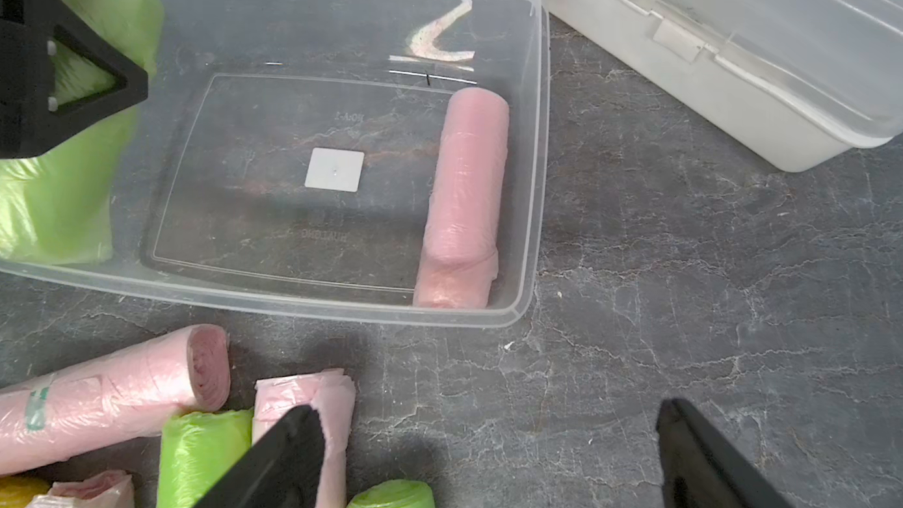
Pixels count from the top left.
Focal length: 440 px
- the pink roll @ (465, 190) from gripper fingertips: 19.6 cm
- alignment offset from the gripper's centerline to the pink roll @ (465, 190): left by 1.5 cm, then down by 3.9 cm
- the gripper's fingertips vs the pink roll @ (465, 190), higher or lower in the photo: lower
